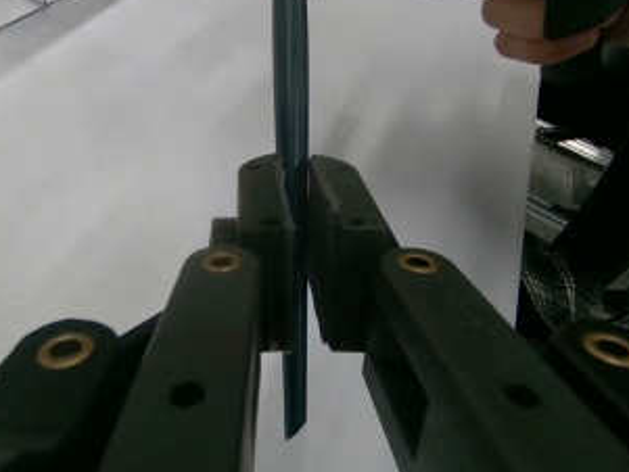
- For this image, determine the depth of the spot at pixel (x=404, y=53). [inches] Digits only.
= 14.1
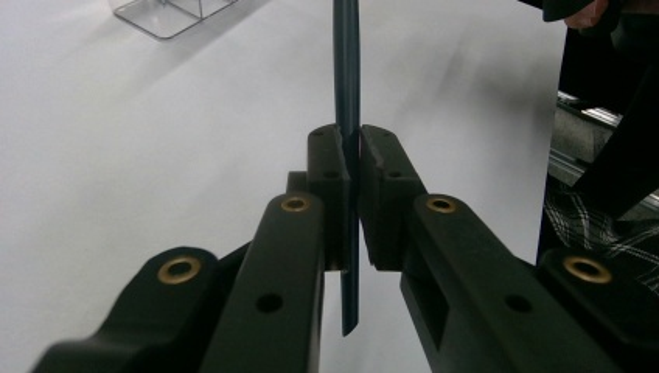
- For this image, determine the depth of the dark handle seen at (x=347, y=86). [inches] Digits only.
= 3.7
